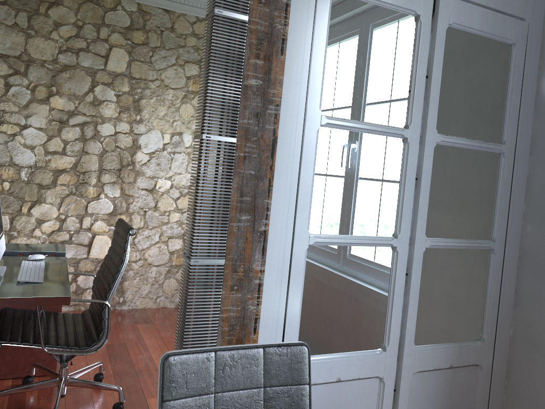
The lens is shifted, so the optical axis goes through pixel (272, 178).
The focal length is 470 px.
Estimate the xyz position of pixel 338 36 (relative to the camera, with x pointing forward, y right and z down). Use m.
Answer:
(1.71, 0.24, -0.51)

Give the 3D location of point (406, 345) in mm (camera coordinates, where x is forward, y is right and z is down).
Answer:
(1911, 543, 680)

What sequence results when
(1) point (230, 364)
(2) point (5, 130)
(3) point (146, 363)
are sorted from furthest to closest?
(2) point (5, 130), (3) point (146, 363), (1) point (230, 364)

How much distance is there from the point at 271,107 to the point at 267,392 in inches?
34.6

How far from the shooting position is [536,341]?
2059 millimetres

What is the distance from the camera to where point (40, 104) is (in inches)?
155

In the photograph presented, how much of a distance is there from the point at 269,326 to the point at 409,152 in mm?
857

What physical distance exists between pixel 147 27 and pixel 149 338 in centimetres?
269

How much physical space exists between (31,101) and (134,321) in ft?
6.68

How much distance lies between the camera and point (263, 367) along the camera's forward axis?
129 centimetres

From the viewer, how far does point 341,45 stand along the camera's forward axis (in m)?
1.72

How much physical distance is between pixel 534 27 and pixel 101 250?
3.67m

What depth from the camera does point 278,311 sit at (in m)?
1.66

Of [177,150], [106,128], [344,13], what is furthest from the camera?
[177,150]

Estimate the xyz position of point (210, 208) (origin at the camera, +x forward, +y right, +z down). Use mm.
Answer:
(1510, -199, 97)

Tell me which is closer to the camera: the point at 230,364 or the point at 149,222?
the point at 230,364

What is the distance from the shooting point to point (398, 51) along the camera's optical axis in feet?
6.00

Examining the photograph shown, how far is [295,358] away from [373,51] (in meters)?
1.13

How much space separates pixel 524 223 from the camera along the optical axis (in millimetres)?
2157

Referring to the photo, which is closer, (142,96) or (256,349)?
(256,349)

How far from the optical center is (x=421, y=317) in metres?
1.95

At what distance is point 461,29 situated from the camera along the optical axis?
1.96 m
